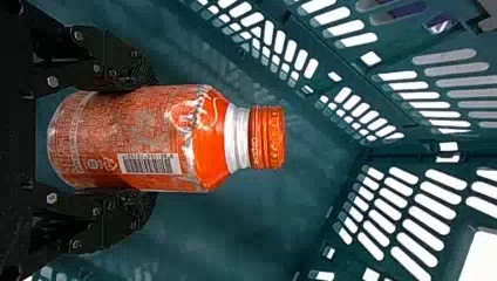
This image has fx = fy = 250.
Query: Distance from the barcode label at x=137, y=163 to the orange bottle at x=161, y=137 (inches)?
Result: approx 0.9 inches
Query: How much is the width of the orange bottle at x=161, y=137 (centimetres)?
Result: 6.3 centimetres, roughly.
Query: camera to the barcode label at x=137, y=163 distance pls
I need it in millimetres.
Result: Close to 145 millimetres.
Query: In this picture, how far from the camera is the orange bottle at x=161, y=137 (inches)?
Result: 5.5 inches from the camera.
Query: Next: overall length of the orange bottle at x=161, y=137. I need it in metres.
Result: I'd put the orange bottle at x=161, y=137 at 0.143 metres.
